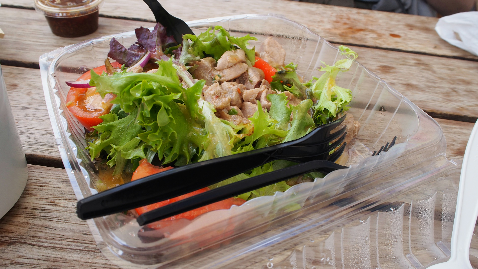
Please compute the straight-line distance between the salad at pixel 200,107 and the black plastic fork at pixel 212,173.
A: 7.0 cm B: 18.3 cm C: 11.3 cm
A
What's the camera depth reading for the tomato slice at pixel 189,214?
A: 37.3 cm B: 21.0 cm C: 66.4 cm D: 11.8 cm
B
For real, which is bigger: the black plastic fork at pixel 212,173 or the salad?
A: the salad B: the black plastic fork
A
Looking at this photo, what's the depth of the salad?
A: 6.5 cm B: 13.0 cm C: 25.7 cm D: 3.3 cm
C
